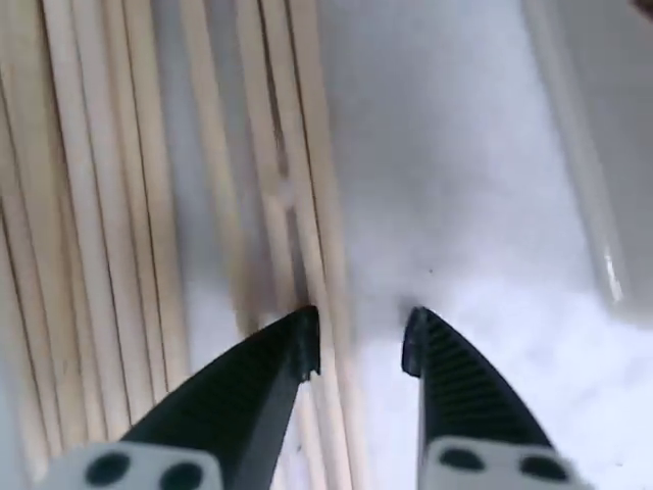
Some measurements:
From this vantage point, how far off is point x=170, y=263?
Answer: Maybe 4.8 inches.
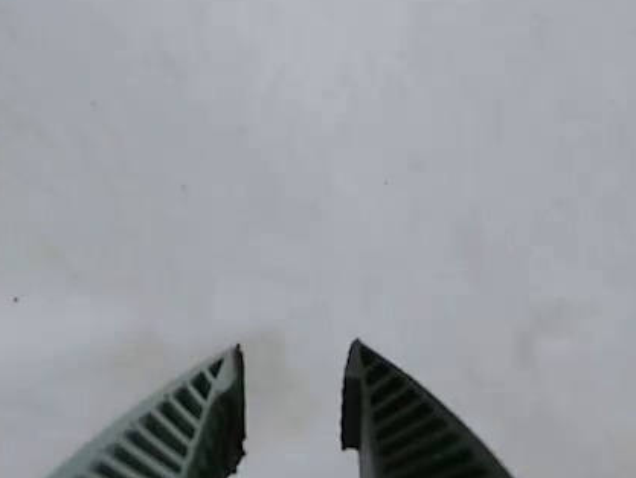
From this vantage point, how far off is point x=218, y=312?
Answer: Maybe 5.2 inches.
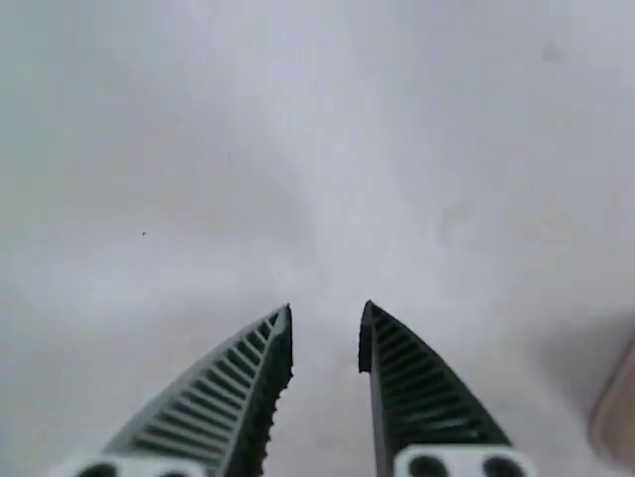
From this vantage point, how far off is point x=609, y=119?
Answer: Maybe 5.8 inches.
